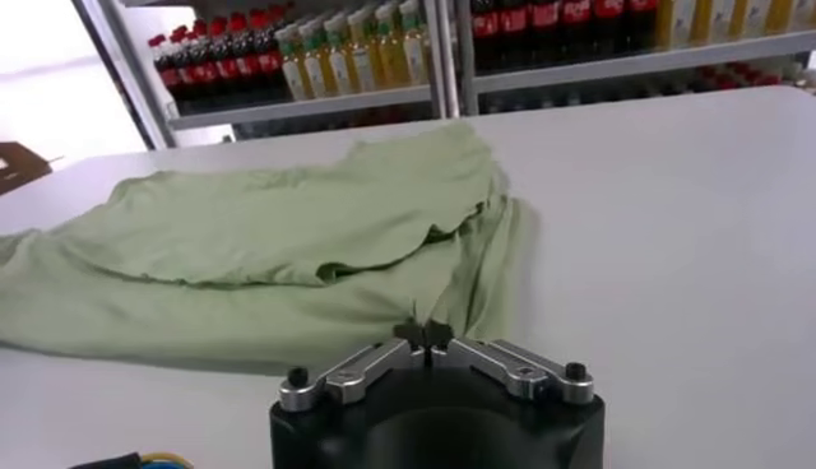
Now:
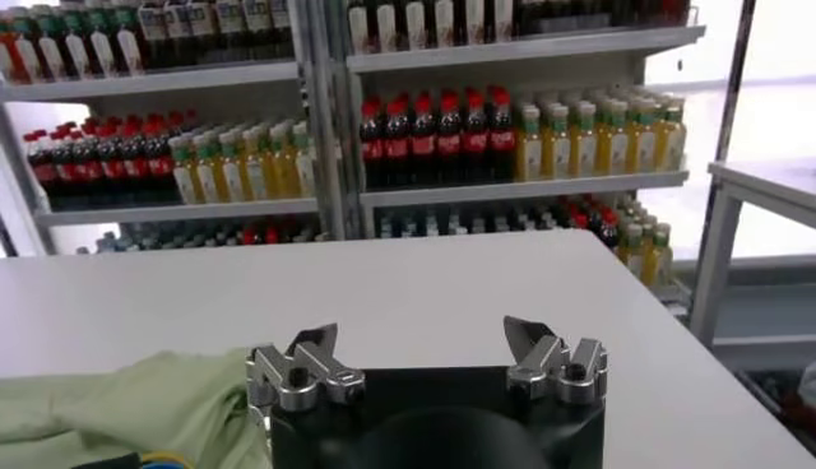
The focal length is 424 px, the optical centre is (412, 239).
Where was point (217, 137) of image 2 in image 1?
[322, 25]
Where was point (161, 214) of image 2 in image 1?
[274, 113]
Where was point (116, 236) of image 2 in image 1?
[233, 138]
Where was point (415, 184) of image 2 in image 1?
[533, 63]
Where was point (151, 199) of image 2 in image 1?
[263, 97]
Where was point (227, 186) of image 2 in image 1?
[335, 79]
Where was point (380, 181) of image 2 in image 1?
[494, 62]
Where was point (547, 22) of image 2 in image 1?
out of view
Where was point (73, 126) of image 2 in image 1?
[185, 29]
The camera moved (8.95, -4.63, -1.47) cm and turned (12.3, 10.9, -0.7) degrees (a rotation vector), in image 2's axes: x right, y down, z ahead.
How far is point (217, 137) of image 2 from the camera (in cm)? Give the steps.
In image 1: (322, 25)
Lens distortion: small
Without the rotation = (322, 25) rotated by (-12.3, -10.9, 0.7) degrees = (246, 120)
Disparity in x = 246 − 217 = 29 px
Pixels from centre = 246 − 412 = -166 px
Depth = (focal length × move right − pixels from centre × move ahead) / disparity = (424 × 8.95 − (-166) × (-1.47)) / 29 = (3794.8 − 244.02) / 29 = 3550.78 / 29 = 122.4 cm
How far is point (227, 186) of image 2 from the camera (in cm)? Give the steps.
In image 1: (335, 79)
Lens distortion: small
Without the rotation = (335, 79) rotated by (-12.3, -10.9, 0.7) degrees = (256, 170)
Disparity in x = 256 − 227 = 29 px
Pixels from centre = 256 − 412 = -156 px
Depth = (focal length × move right − pixels from centre × move ahead) / disparity = (424 × 8.95 − (-156) × (-1.47)) / 29 = (3794.8 − 229.32) / 29 = 3565.48 / 29 = 122.9 cm
